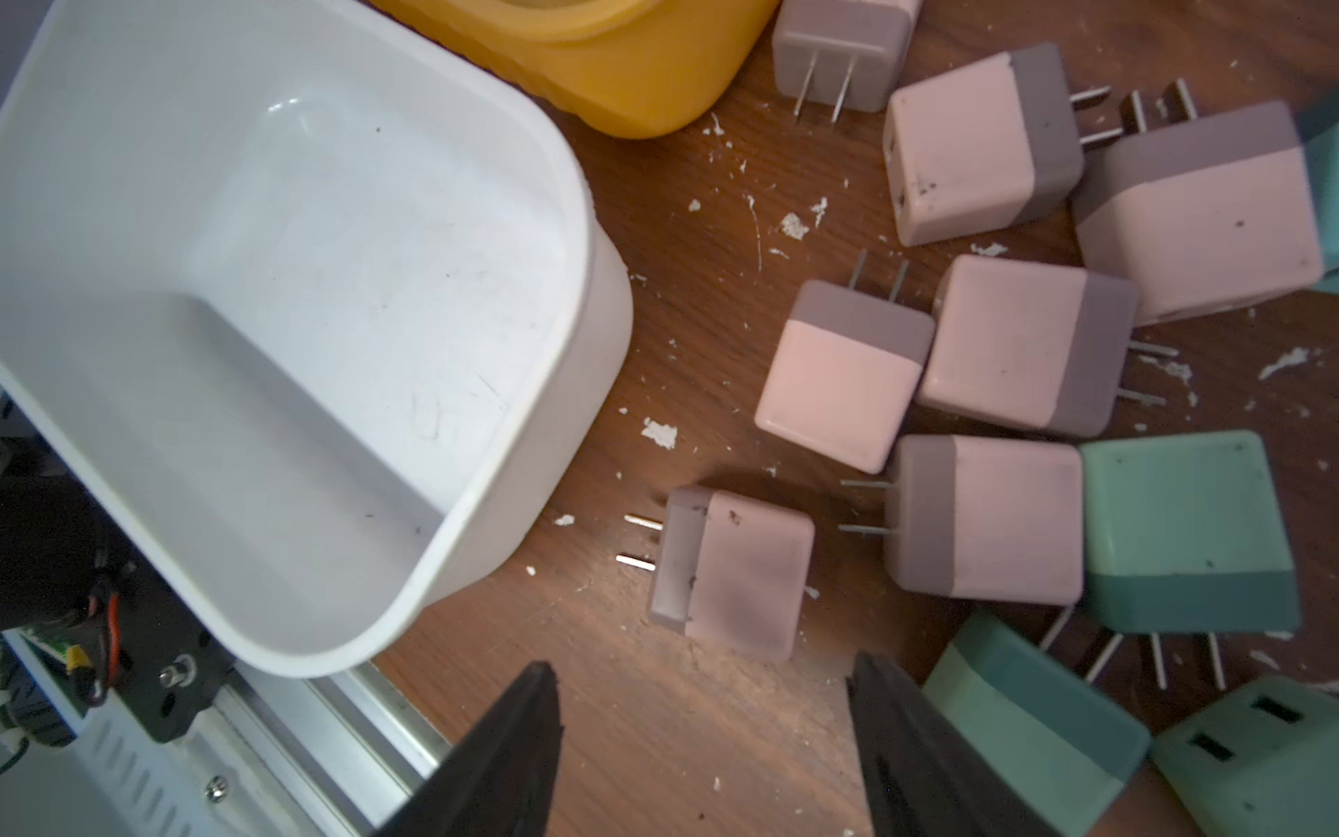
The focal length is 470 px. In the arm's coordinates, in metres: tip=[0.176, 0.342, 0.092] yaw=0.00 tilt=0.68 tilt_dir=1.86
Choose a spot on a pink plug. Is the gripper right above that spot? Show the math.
Pink plug: pixel (733, 570)
Where the gripper would land: (732, 627)
Error right in the image ≈ 0.000 m
Error up in the image ≈ 0.016 m
Image right, in the arm's axes = (cos(yaw), sin(yaw)) = (cos(0.00), sin(0.00)) = (1.000, 0.000)
Image up, in the arm's axes = (-sin(yaw), cos(yaw)) = (0.000, 1.000)
Move = error right · image right + error up · image up = 0.000 · (1.000, 0.000) + 0.016 · (0.000, 1.000) = (0.000, 0.016) m
Goal = tip + move = (0.176, 0.342) + (0.000, 0.016) = (0.176, 0.358) m
Distance to move = √(0.000² + 0.016²) = 0.016 m
Lined up (within 0.02 m)? 0.016 < 0.02, so yes
